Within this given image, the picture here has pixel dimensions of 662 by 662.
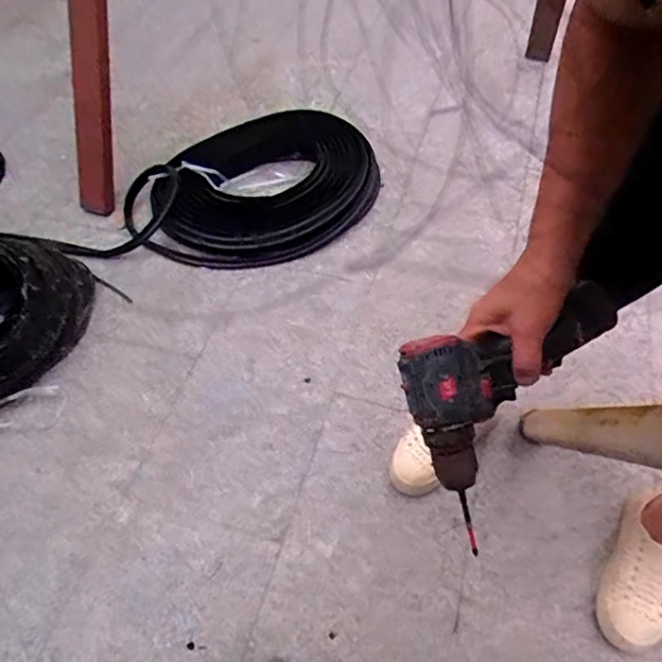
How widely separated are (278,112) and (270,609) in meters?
1.389

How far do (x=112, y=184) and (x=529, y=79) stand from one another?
136.0 cm

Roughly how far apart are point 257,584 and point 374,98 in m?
1.445

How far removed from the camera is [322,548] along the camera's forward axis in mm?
911

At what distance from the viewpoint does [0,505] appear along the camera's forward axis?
983 millimetres

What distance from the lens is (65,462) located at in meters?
1.017

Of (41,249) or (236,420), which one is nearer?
(236,420)

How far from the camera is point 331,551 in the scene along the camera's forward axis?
2.975 feet

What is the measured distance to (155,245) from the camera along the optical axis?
1319 mm

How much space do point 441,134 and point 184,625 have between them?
56.00 inches

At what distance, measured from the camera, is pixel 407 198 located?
57.43 inches

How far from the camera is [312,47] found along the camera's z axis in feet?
6.295

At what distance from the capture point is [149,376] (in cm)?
112.5

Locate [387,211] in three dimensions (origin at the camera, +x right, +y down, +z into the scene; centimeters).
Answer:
(14.4, -30.7, 141.9)

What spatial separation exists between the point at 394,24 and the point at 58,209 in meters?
1.378

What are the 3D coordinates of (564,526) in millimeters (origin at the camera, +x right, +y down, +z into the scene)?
(391, 328, 929)

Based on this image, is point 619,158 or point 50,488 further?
point 50,488

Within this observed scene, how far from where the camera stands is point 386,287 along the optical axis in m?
1.240

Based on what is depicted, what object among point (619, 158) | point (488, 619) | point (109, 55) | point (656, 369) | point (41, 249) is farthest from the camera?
point (109, 55)

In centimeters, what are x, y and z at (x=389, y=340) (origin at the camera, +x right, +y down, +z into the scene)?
(12.3, 2.1, 116.8)

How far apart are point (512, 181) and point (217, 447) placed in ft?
3.517

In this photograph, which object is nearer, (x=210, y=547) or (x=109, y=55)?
(x=210, y=547)

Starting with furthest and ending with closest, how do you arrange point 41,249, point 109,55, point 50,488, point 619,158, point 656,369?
point 109,55 → point 41,249 → point 656,369 → point 50,488 → point 619,158
